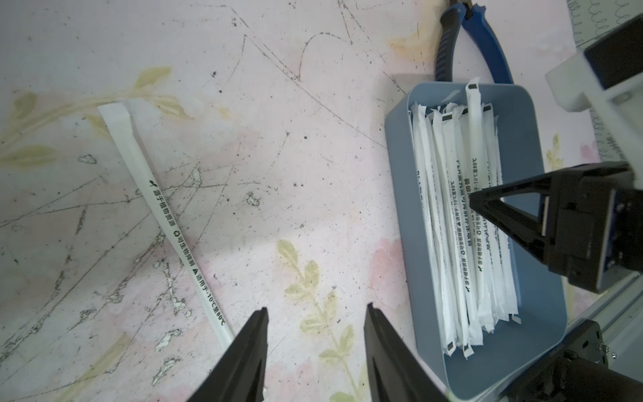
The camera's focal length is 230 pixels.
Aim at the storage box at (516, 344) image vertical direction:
Down
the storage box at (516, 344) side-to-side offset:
Right: 8.5 inches
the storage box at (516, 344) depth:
9.5 inches
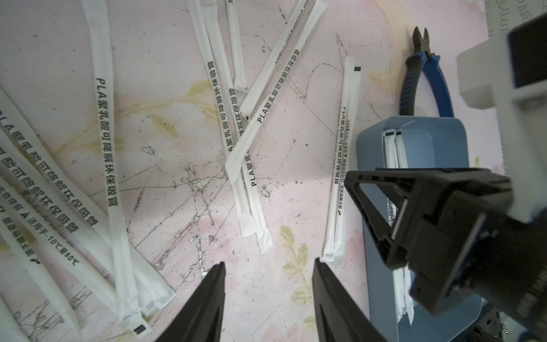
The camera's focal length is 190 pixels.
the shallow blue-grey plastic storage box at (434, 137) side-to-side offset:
Right: 10.6 inches
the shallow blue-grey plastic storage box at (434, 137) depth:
12.4 inches
